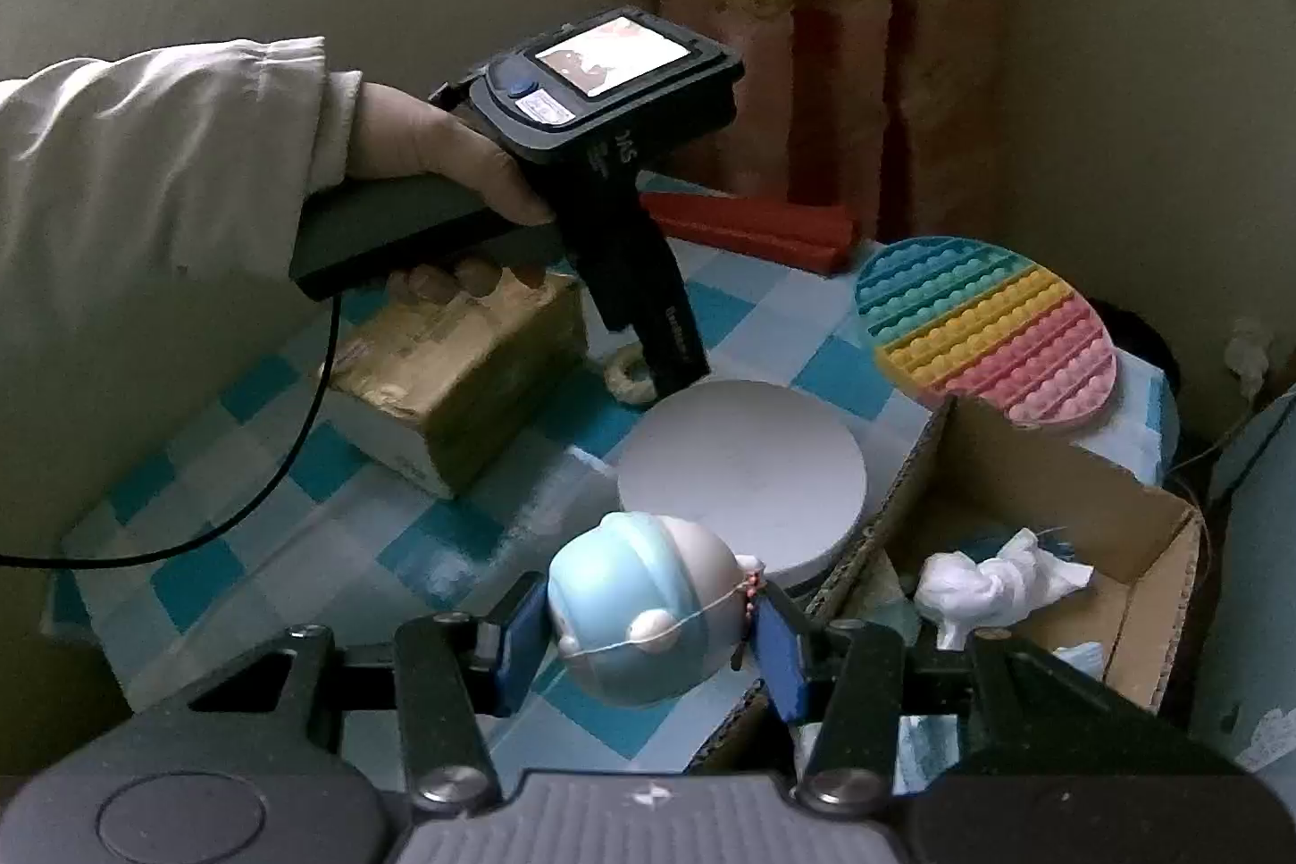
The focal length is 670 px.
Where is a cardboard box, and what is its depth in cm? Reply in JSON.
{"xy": [433, 387], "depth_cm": 30.4}
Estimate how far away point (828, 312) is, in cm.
42.3
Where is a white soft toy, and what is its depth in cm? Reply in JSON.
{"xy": [959, 592], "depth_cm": 23.2}
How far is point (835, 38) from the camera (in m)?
0.517
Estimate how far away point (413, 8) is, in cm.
38.7
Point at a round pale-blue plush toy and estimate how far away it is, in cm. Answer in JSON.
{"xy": [647, 592], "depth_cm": 13.1}
